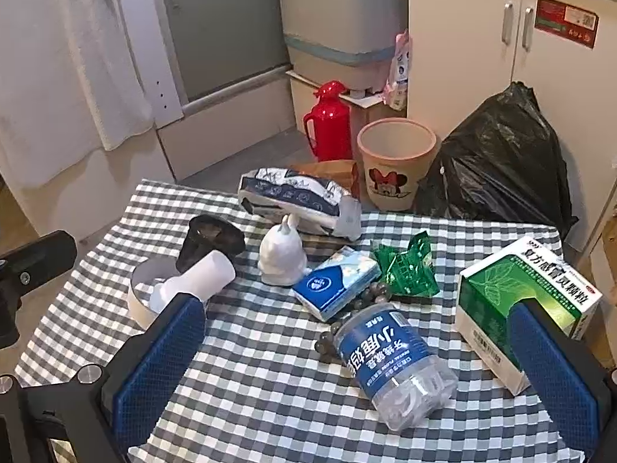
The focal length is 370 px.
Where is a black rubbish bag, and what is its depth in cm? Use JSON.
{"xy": [500, 167], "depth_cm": 78.9}
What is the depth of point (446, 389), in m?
0.229
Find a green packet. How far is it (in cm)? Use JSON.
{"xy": [405, 271], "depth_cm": 33.1}
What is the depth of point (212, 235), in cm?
33.5
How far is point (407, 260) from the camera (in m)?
0.335
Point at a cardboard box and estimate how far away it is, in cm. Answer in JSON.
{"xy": [527, 269], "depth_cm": 25.9}
